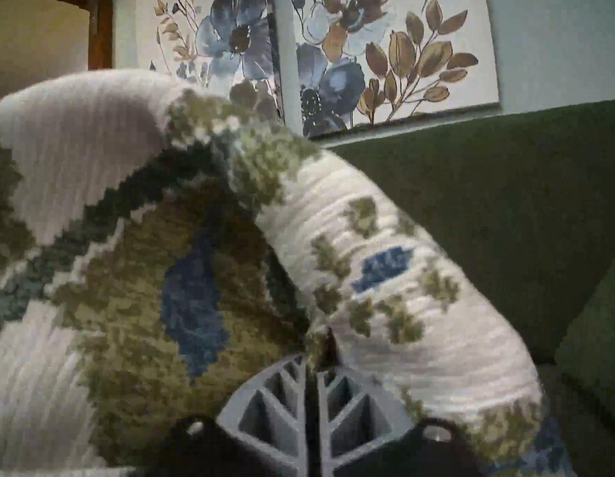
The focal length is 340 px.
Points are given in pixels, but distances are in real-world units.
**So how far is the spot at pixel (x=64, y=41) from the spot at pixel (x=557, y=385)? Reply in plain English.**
About 352.2 centimeters, straight-line.

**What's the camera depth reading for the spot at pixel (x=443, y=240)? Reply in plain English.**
Its depth is about 57.5 centimeters.

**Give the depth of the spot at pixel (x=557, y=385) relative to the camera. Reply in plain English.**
It's 36.7 centimeters away.

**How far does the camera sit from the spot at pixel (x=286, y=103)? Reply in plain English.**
The camera is 122.1 centimeters from the spot at pixel (x=286, y=103).

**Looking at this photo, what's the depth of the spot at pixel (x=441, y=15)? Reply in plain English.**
Maybe 90.3 centimeters.

